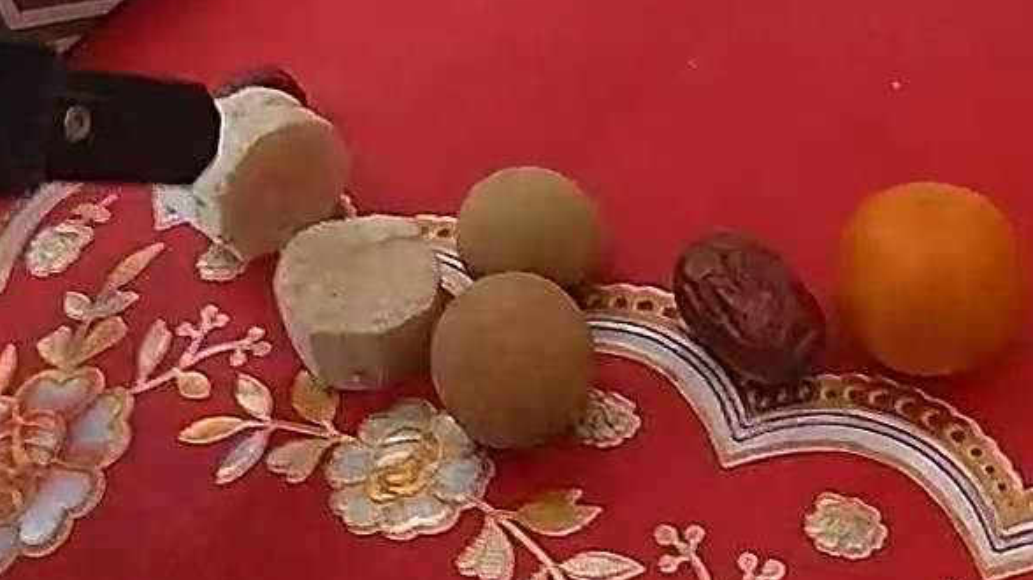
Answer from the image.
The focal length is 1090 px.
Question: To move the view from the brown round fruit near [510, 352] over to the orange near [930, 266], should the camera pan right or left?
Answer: right

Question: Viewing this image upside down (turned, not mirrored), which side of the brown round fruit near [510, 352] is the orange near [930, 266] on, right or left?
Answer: left

